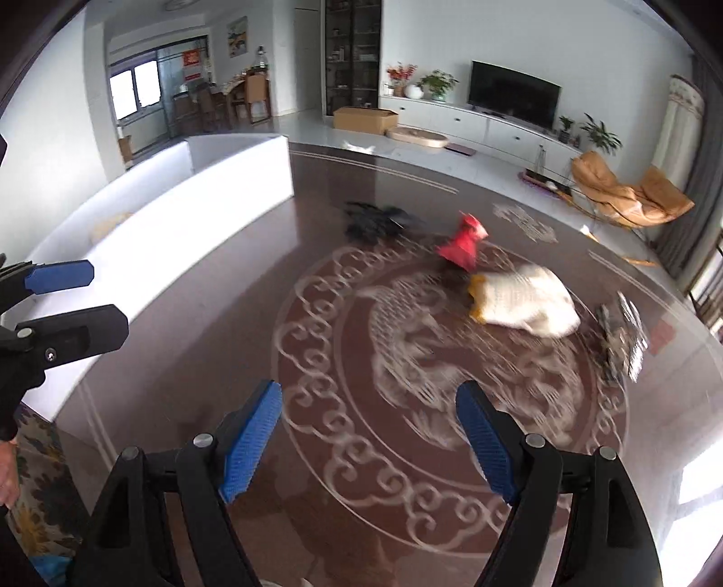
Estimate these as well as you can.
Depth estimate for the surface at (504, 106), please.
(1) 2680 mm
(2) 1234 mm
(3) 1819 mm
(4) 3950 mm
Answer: (3) 1819 mm
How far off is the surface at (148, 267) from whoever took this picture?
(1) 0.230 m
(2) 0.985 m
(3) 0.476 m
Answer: (1) 0.230 m
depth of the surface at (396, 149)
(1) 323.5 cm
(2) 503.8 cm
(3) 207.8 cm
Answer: (3) 207.8 cm
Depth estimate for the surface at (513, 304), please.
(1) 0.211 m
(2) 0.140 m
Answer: (1) 0.211 m
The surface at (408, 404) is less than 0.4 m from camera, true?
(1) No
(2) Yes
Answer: (2) Yes
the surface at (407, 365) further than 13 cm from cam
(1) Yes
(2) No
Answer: (1) Yes
